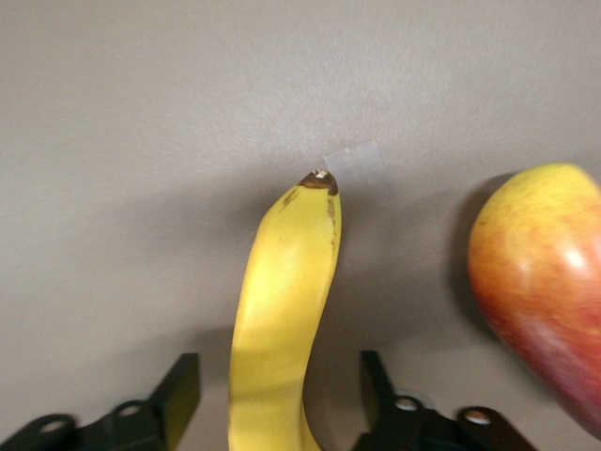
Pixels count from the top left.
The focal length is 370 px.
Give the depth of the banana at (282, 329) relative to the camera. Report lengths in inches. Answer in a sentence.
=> From the look of it, the banana at (282, 329) is 5.4 in from the camera.
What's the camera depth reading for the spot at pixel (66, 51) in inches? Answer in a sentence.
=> From where the picture was taken, the spot at pixel (66, 51) is about 6.1 in away.
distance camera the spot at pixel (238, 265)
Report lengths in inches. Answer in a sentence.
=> The spot at pixel (238, 265) lies at roughly 6.7 in from the camera.
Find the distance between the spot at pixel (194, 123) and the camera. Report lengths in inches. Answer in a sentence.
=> The image puts the spot at pixel (194, 123) at a depth of 6.2 in.
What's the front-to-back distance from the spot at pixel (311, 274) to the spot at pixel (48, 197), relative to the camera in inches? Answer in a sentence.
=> The depth of the spot at pixel (48, 197) exceeds that of the spot at pixel (311, 274) by 1.1 in.
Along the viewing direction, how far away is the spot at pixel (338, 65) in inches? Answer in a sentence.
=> From where the picture was taken, the spot at pixel (338, 65) is about 6.0 in away.
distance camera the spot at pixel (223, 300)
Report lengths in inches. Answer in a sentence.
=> From the viewpoint of this photo, the spot at pixel (223, 300) is 6.8 in away.
